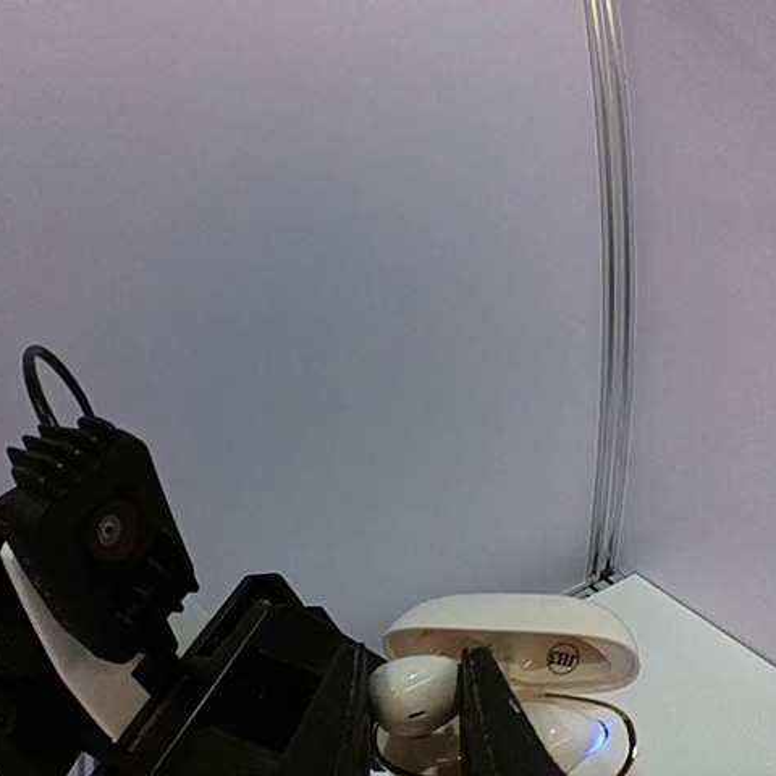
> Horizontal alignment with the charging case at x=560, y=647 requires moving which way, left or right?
right
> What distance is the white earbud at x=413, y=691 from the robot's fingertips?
0.7 centimetres
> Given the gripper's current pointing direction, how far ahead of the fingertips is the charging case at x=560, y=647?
0.9 centimetres
